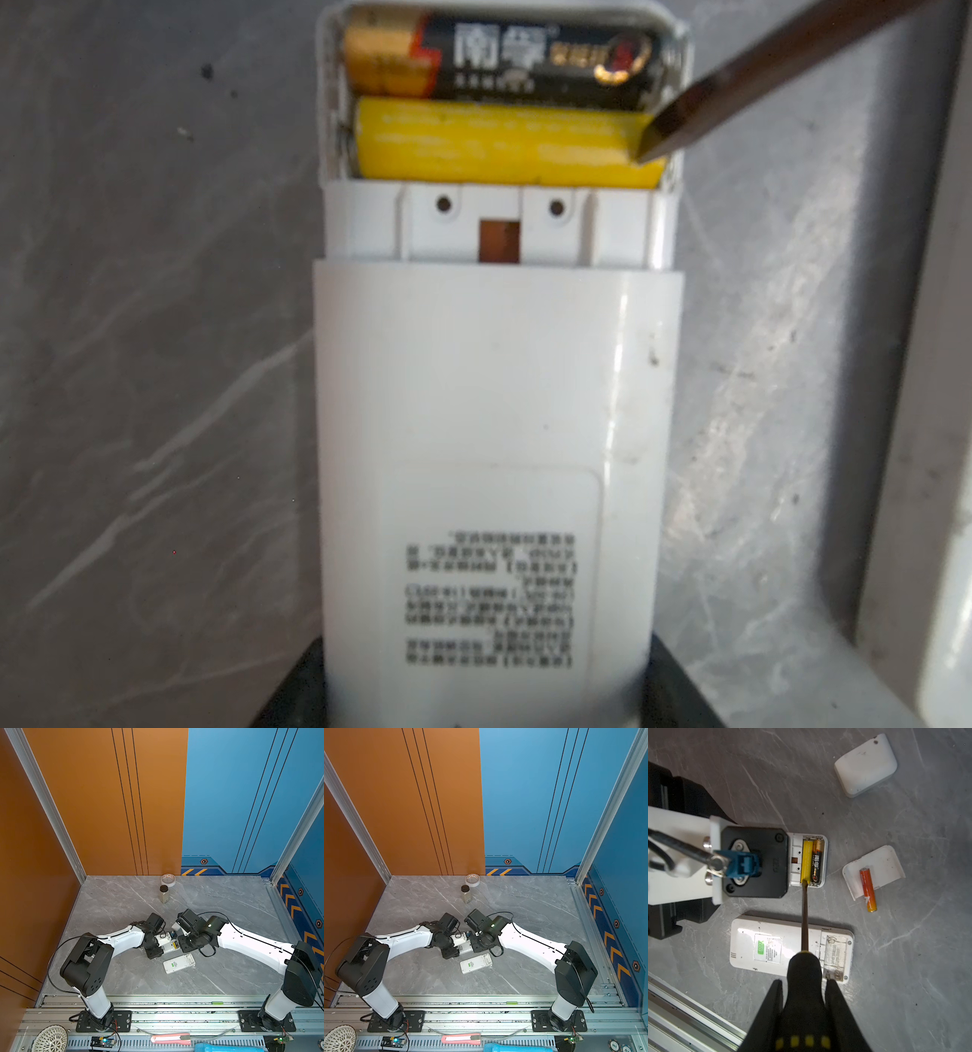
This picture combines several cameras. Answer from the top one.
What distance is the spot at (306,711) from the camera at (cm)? Approx. 7.4 cm
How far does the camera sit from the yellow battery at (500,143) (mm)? Approx. 70 mm
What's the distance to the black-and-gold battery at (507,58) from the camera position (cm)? Approx. 6.8 cm
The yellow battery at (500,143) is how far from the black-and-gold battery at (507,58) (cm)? Approx. 1.0 cm
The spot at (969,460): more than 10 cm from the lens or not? No
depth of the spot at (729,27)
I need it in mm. Approx. 77 mm
